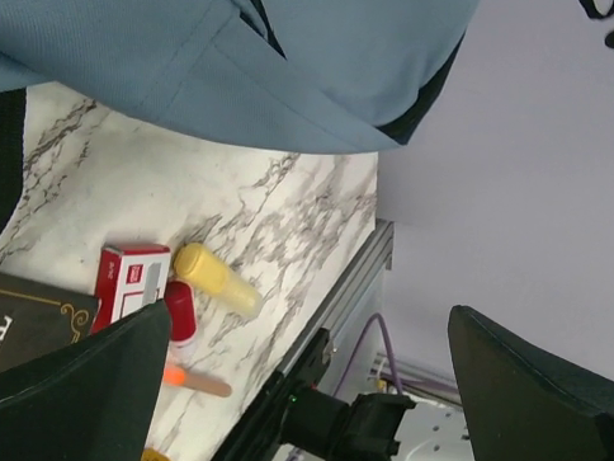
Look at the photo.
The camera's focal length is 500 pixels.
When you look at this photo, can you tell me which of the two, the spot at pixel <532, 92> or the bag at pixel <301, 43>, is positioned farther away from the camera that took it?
I'd go with the spot at pixel <532, 92>.
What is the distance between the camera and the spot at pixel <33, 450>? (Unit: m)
Depth: 0.08 m.
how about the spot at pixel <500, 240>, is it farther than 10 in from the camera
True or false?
true
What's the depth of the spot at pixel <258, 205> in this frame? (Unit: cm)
Around 38 cm.
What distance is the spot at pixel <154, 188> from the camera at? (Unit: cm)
It's 28 cm away.
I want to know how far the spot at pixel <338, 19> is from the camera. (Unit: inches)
I'd estimate 11 in.
